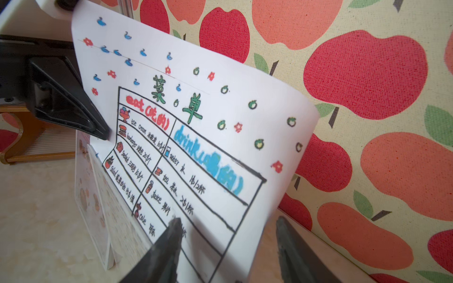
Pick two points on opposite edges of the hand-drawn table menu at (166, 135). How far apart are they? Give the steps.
Physical size ≈ 15.9 cm
Edge pixels: (133, 216), (203, 48)
Size in pixels = √((203 - 133)² + (216 - 48)²) = 182 px
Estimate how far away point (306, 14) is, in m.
0.331
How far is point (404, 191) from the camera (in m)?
0.324
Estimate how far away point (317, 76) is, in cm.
35.5
